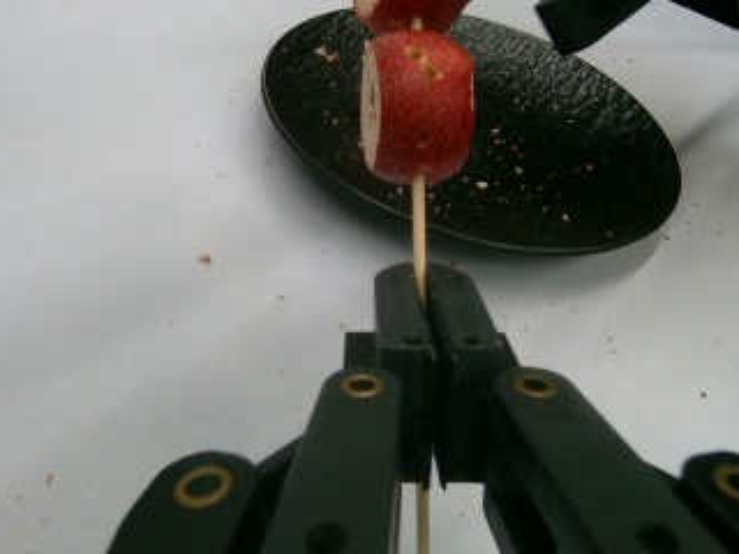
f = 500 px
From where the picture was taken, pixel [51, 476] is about 12.9 centimetres away.
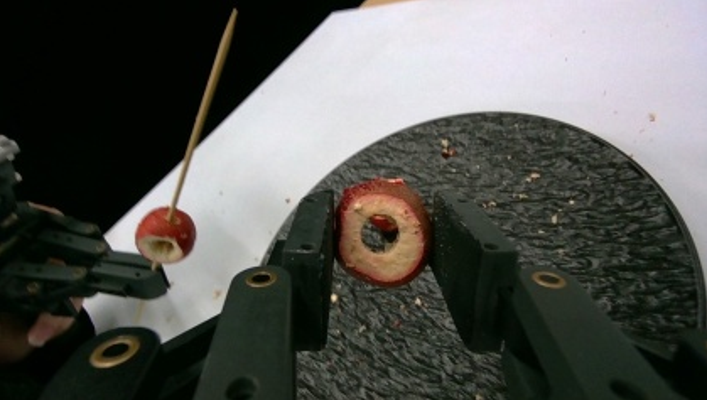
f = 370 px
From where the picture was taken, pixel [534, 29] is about 28.5 centimetres away.
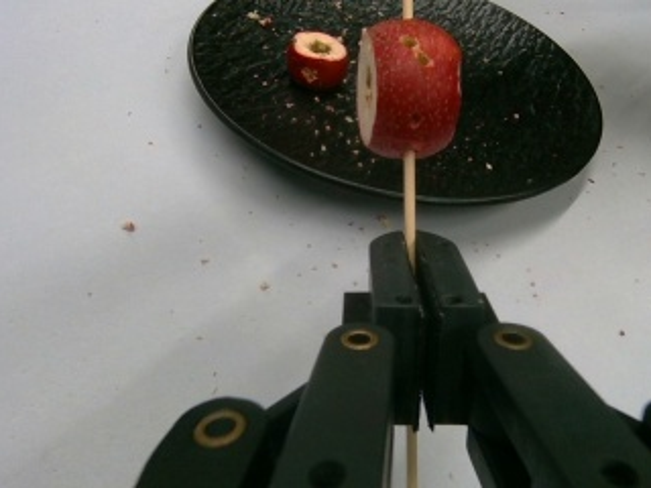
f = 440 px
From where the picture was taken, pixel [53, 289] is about 15.2 centimetres away.
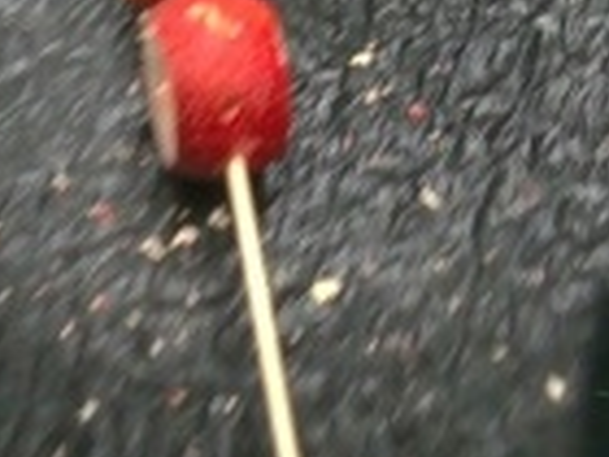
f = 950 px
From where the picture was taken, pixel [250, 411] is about 14.5 centimetres away.
